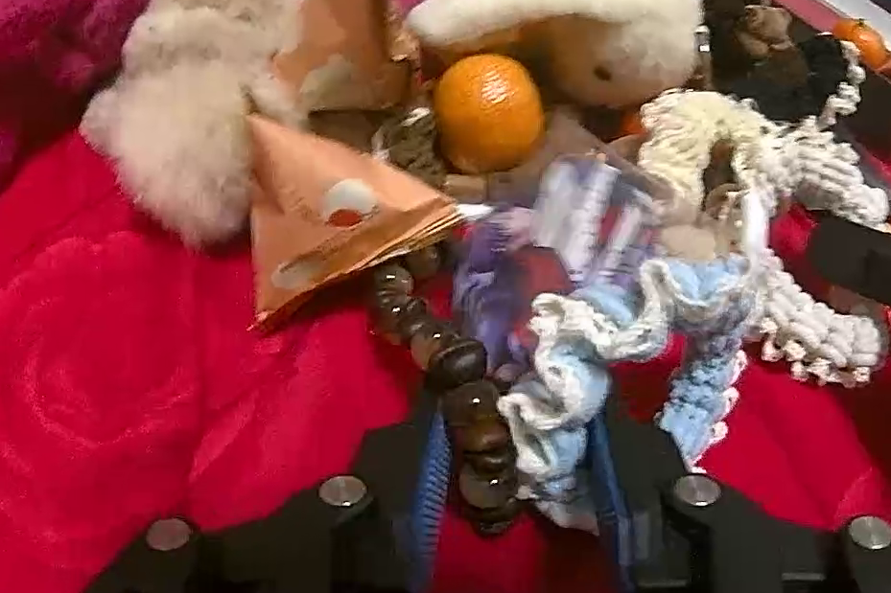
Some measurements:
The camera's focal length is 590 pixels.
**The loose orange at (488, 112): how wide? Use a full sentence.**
To grasp the loose orange at (488, 112), the gripper must open about 3.4 centimeters.

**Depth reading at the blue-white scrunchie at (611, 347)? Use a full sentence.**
The distance from the camera to the blue-white scrunchie at (611, 347) comes out to 10.3 centimeters.

